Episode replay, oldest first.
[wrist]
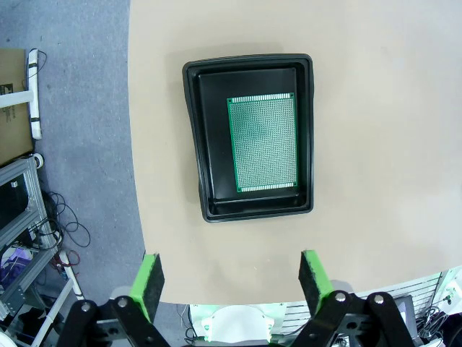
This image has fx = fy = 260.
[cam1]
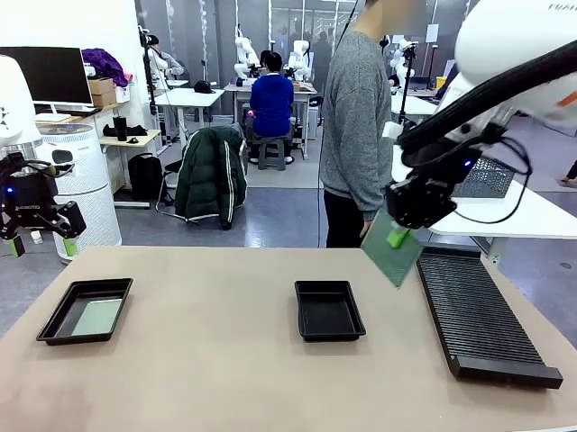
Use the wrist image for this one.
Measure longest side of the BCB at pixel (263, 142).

11.9 cm.

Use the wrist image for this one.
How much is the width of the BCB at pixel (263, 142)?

7.9 cm.

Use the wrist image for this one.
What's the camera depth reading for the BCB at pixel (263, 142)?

31.3 cm.

